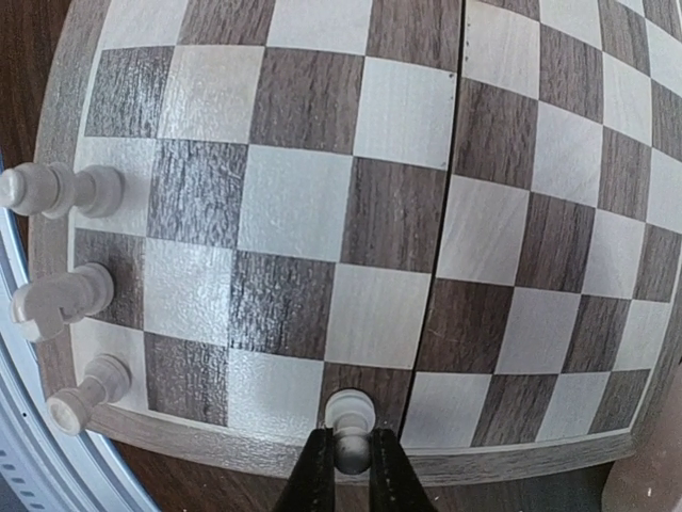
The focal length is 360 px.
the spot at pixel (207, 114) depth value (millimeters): 95
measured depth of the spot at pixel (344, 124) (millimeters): 97
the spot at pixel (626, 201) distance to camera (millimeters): 105
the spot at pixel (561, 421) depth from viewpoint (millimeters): 116
